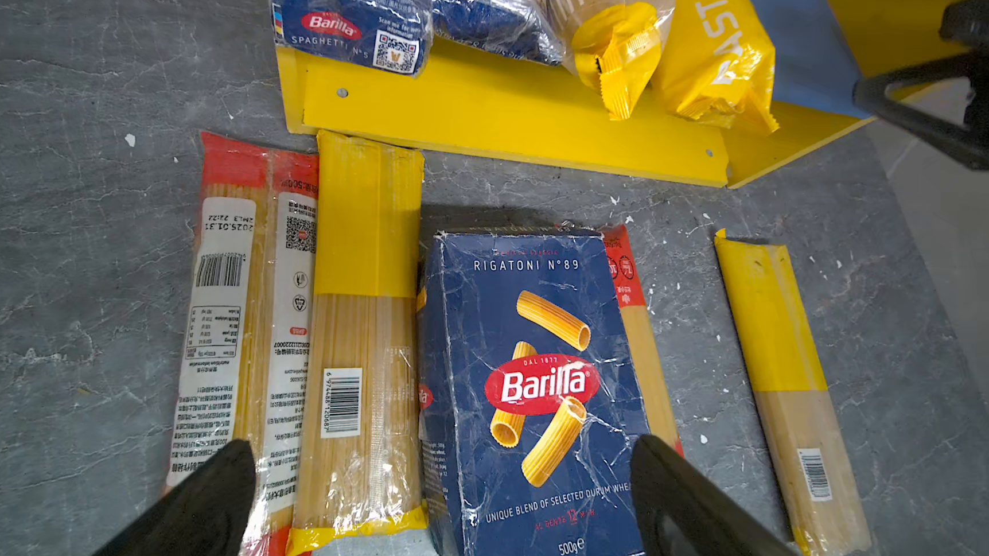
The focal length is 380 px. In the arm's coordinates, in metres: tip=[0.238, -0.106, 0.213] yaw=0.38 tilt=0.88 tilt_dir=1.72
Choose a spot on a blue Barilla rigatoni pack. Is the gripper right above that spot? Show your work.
Blue Barilla rigatoni pack: pixel (534, 422)
Where the gripper would land: (369, 436)
Gap right in the image: about 0.104 m
Gap up in the image: about 0.006 m
Image right, in the arm's axes = (cos(yaw), sin(yaw)) = (cos(0.38), sin(0.38)) = (0.929, 0.371)
Image up, in the arm's axes = (-sin(yaw), cos(yaw)) = (-0.371, 0.929)
Move = gap right * image right + gap up * image up = 0.104 * (0.929, 0.371) + 0.006 * (-0.371, 0.929) = (0.094, 0.044) m
New position = tip + move = (0.238, -0.106) + (0.094, 0.044) = (0.332, -0.062) m
Distance to move = sqrt(0.094^2 + 0.044^2) = 0.104 m
Lined up (within 0.02 m)? 0.104 >= 0.02, so no
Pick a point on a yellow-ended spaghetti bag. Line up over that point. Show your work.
Yellow-ended spaghetti bag: pixel (714, 73)
Where the gripper would land: (369, 436)
Gap right in the image: about 0.170 m
Gap up in the image: about 0.180 m
Image right, in the arm's axes = (cos(yaw), sin(yaw)) = (cos(0.38), sin(0.38)) = (0.929, 0.371)
Image up, in the arm's axes = (-sin(yaw), cos(yaw)) = (-0.371, 0.929)
Move = gap right * image right + gap up * image up = 0.170 * (0.929, 0.371) + 0.180 * (-0.371, 0.929) = (0.091, 0.230) m
New position = tip + move = (0.238, -0.106) + (0.091, 0.230) = (0.329, 0.124) m
Distance to move = sqrt(0.091^2 + 0.230^2) = 0.247 m
Lined up before moving (within 0.02 m)? 0.247 >= 0.02, so no
